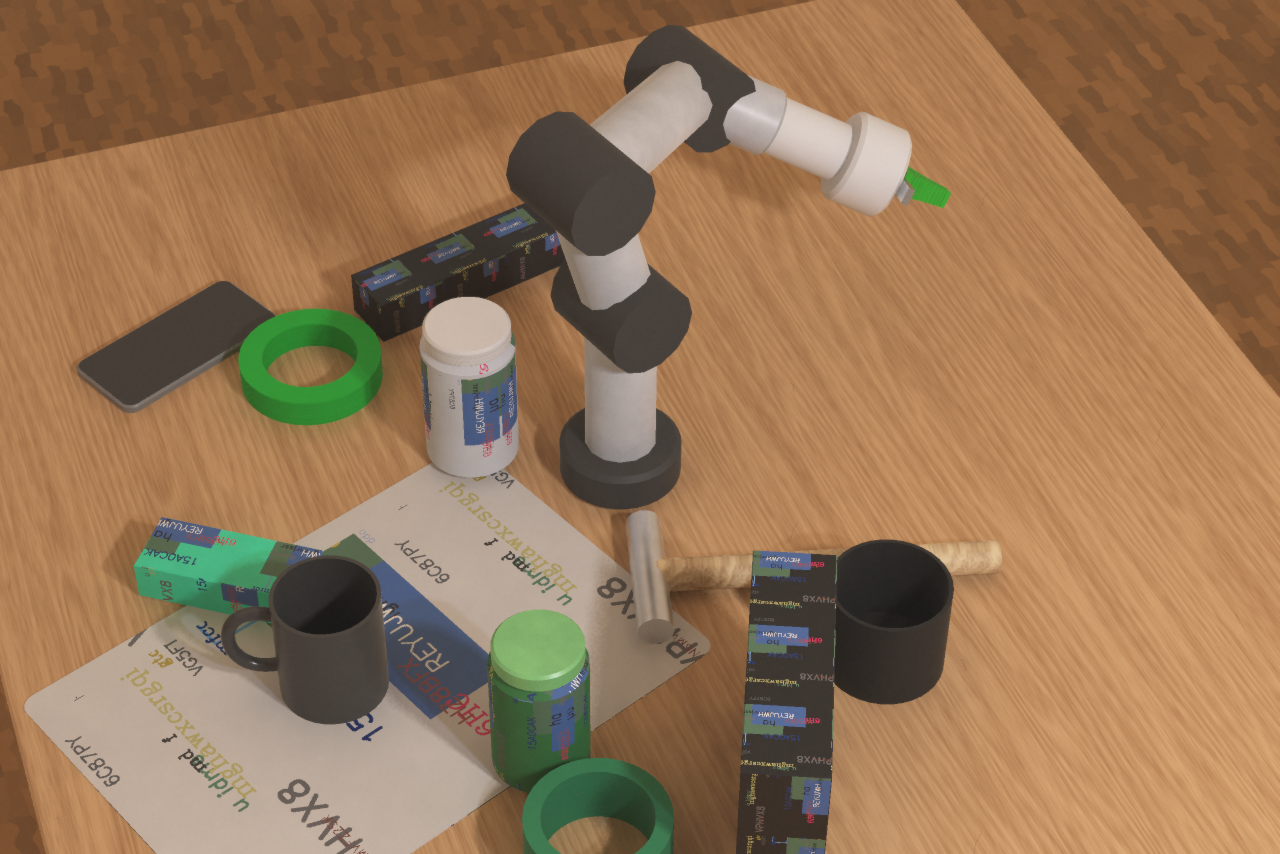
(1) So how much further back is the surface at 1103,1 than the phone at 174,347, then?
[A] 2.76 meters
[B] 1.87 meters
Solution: B
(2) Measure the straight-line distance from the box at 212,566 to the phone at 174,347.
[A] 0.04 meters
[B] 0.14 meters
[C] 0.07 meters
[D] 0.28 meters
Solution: D
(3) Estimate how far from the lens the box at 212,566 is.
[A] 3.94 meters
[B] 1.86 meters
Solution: B
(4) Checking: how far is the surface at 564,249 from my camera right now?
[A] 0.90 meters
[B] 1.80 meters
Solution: B
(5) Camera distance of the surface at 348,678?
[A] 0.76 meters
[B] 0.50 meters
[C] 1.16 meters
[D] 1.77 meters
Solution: D
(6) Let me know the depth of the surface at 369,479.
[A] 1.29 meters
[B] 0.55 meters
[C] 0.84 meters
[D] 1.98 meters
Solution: D
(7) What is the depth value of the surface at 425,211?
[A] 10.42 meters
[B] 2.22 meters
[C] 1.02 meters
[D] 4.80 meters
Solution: B
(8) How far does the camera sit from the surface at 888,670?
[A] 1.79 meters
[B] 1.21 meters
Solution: A
